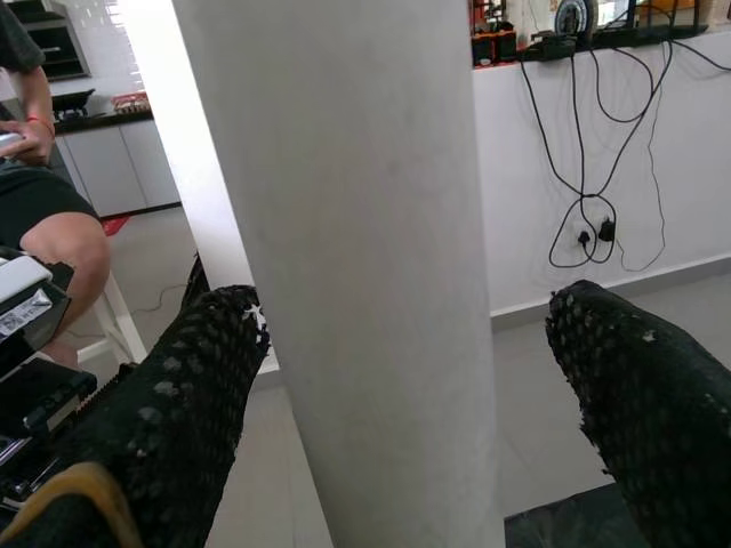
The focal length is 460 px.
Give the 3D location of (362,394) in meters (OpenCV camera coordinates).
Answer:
(-0.001, 0.018, 0.065)

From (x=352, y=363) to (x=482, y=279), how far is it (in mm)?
22

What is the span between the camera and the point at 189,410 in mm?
66

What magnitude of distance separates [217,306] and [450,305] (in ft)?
0.147

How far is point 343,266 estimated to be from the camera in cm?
5.7

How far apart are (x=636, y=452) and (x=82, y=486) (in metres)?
0.075

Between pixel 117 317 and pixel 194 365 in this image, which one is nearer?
pixel 194 365

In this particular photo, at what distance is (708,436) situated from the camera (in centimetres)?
6.0

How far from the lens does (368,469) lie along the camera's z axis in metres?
0.071

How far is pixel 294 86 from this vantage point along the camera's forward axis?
4.8 cm

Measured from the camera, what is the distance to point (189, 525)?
6.5cm

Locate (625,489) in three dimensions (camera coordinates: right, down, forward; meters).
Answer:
(0.040, 0.035, 0.073)

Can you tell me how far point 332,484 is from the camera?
0.078 metres

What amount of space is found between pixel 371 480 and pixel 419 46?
0.061m

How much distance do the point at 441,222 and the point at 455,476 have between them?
41 millimetres

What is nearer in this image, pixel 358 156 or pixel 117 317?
pixel 358 156

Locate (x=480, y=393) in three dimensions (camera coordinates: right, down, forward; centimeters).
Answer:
(1.7, 1.9, 6.9)

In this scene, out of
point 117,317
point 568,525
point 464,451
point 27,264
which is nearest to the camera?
point 464,451

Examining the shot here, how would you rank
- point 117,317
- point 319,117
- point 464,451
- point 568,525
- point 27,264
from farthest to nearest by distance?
point 117,317
point 568,525
point 27,264
point 464,451
point 319,117

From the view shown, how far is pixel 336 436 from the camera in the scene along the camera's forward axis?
0.070m

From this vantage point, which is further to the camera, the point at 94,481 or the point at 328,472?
the point at 328,472

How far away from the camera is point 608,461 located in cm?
7.8
